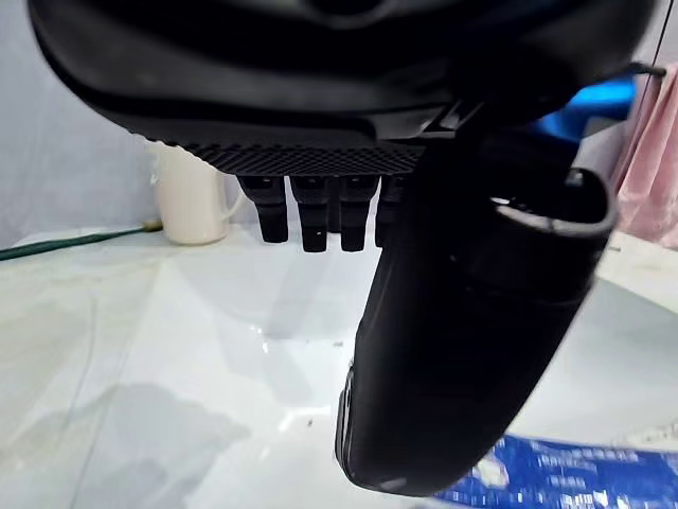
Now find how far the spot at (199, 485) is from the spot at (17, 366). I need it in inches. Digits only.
5.9

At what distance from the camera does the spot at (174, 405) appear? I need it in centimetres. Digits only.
19.9

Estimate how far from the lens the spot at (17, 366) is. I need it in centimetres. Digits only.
19.6

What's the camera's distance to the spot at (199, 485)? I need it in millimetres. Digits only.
155

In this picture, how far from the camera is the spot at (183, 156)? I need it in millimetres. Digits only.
334

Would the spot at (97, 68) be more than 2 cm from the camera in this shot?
Yes.

